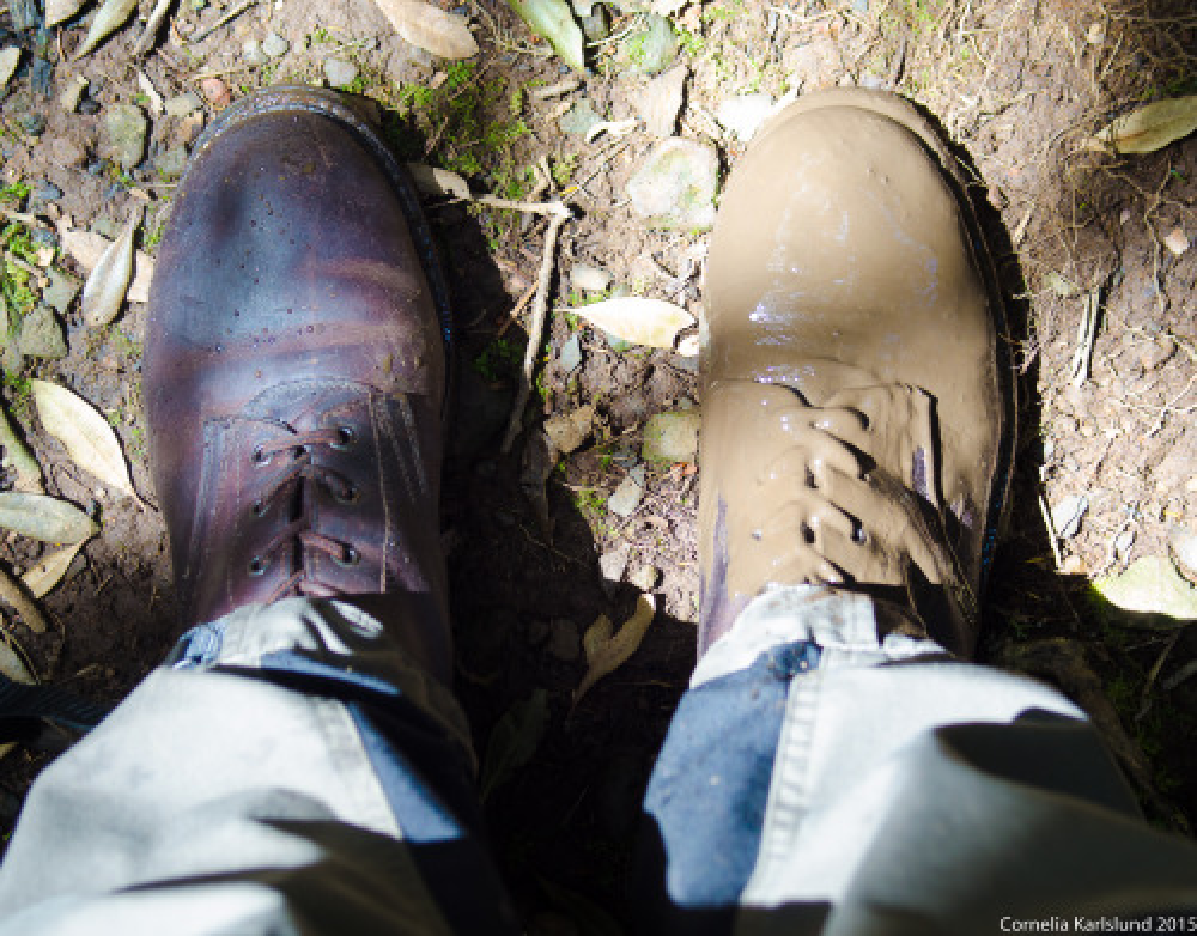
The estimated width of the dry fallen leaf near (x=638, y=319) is 18 mm.
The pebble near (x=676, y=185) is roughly 36 mm across.
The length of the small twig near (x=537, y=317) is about 99 mm.
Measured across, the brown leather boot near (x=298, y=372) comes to 113 mm.
